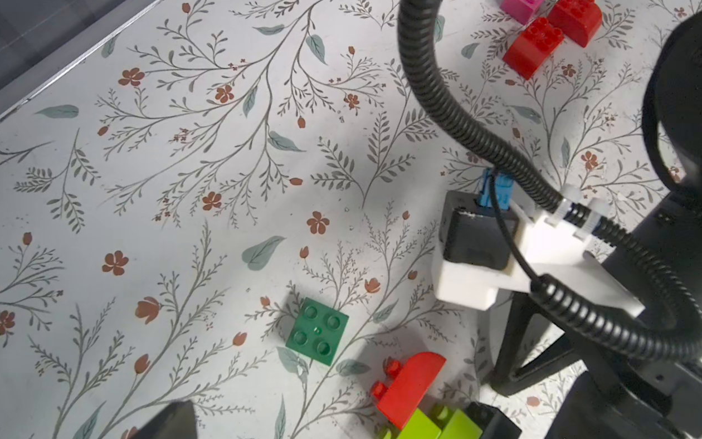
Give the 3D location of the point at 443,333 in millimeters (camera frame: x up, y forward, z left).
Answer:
(-77, 268, -67)

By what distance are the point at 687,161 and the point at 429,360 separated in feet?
0.54

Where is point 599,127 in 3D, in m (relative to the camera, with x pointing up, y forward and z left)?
(0.080, 0.328, -0.230)

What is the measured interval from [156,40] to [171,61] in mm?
26

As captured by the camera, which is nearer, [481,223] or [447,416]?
[481,223]

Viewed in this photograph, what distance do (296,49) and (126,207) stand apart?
7.26 inches

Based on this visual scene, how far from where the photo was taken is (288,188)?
0.969ft

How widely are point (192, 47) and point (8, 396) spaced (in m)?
0.27

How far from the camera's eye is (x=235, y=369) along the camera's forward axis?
25.6 cm

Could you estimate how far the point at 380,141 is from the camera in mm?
311

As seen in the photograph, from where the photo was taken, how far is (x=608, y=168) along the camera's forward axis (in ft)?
1.04

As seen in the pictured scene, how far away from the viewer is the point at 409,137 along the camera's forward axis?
315mm

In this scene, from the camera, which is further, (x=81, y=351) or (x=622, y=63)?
(x=622, y=63)

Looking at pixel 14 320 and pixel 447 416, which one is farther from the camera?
pixel 14 320

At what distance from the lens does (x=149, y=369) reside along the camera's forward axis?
253mm

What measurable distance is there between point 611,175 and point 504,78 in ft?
0.41

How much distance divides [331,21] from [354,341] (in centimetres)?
26.7

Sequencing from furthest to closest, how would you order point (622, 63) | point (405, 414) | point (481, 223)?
point (622, 63) → point (405, 414) → point (481, 223)

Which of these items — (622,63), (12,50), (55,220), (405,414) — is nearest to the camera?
(405,414)

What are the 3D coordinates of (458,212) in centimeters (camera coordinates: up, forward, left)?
(0.3, 16.4, -4.8)

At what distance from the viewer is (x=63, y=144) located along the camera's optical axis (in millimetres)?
297

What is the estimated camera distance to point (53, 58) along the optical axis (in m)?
0.33

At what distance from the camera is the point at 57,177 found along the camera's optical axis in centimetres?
28.8
